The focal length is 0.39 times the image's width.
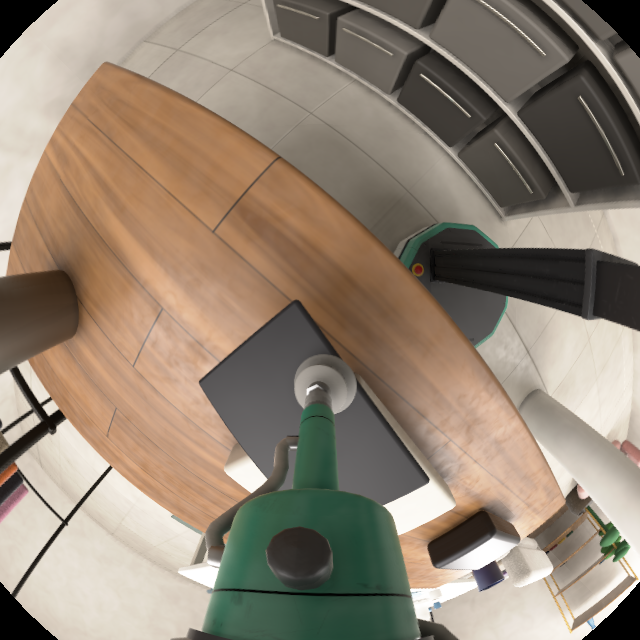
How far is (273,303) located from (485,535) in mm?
645

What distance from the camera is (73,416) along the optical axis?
0.340 metres

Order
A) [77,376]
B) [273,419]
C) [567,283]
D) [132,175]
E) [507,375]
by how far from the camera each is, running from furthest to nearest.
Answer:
[507,375] → [77,376] → [567,283] → [132,175] → [273,419]

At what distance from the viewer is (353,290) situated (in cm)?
27.2

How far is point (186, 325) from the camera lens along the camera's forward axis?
28.4 centimetres

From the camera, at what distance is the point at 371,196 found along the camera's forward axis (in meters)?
1.028

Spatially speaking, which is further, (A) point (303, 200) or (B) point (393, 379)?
(B) point (393, 379)

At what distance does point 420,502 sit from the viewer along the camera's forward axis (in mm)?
283

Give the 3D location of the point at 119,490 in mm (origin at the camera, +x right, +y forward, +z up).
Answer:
(-2206, 1636, -1876)

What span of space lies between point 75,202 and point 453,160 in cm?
145.0

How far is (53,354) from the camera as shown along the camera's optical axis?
0.998 ft

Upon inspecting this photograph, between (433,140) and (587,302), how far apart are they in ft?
3.768

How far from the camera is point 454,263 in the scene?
68.8 cm

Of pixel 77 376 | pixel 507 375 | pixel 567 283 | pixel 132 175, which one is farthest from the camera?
pixel 507 375

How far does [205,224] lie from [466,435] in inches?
18.83

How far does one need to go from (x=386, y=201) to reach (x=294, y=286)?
0.973m

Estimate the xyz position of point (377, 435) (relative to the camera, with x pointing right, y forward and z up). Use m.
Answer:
(0.041, 0.162, -0.083)

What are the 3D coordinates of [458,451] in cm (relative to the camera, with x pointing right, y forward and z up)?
(23.1, 33.0, -21.9)

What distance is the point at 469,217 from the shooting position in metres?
1.033

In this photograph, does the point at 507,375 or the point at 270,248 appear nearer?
the point at 270,248

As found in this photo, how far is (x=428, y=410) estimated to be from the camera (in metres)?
0.309

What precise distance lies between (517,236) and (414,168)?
27.97 inches

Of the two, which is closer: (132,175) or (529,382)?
(132,175)
